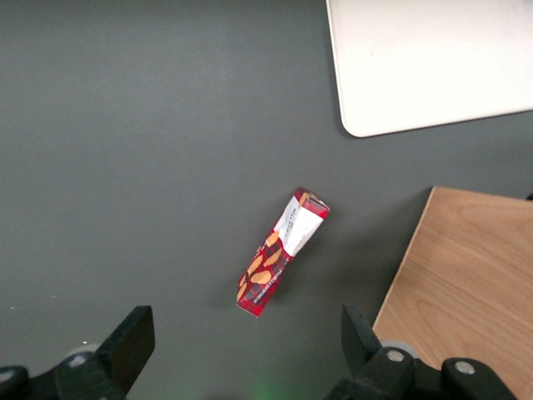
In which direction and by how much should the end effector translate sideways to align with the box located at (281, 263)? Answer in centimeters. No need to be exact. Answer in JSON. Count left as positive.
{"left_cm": -3}
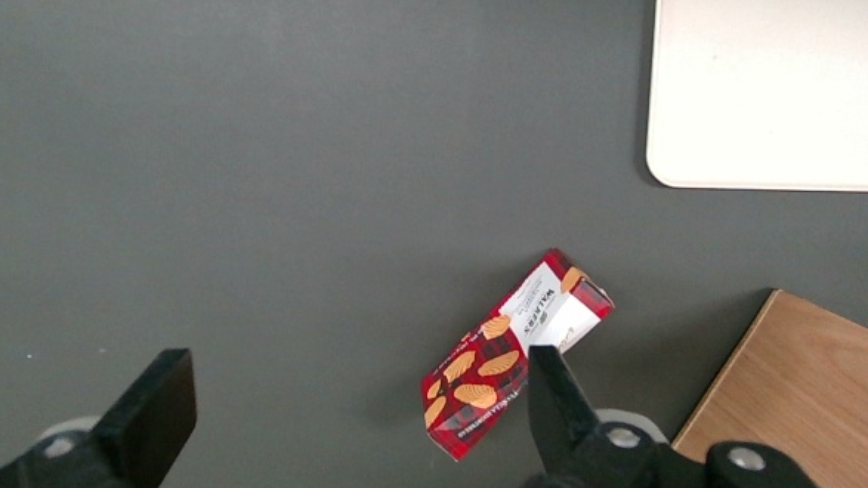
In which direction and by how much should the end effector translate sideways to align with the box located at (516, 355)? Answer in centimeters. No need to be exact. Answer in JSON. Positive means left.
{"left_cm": -13}
